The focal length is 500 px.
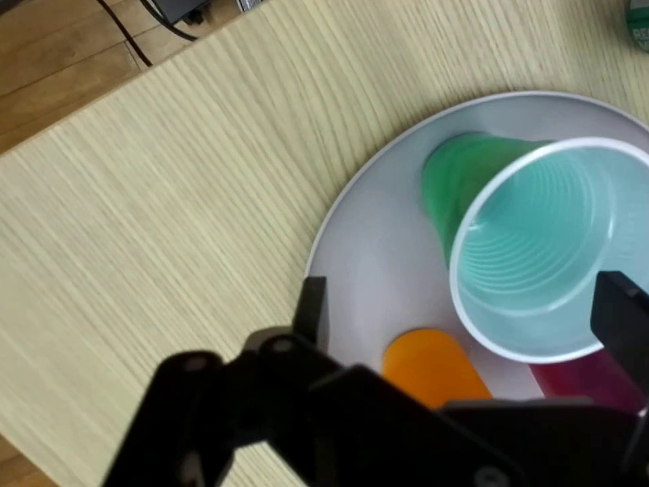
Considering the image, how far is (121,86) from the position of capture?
271 millimetres

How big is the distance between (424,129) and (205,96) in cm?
12.1

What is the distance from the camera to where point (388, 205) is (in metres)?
0.292

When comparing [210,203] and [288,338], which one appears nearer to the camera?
[288,338]

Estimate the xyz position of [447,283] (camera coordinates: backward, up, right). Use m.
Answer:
(-0.313, -0.025, 0.079)

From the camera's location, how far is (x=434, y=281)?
0.312 metres

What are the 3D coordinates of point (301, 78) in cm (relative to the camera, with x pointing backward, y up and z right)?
(-27.1, 9.0, -1.2)

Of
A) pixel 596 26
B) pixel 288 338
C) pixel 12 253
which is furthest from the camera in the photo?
pixel 12 253

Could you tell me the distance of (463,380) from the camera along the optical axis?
0.283 metres

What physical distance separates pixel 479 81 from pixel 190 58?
0.516 feet

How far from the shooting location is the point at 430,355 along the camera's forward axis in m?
0.304

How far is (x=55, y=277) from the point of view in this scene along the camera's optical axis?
1.022 feet

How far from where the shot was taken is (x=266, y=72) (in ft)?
0.886

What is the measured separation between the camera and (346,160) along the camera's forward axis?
28.8 cm

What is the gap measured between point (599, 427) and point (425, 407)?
32 millimetres

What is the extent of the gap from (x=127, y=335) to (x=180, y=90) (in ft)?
0.520

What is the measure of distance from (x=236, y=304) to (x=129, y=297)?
64 millimetres

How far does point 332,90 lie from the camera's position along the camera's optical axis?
27.4 centimetres

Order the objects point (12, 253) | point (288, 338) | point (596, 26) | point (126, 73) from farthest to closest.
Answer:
point (126, 73) > point (12, 253) > point (596, 26) > point (288, 338)

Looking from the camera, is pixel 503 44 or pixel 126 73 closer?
pixel 503 44

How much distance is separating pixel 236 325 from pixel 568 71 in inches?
9.95

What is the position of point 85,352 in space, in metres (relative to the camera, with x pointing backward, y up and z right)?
(-0.332, -0.069, -0.152)
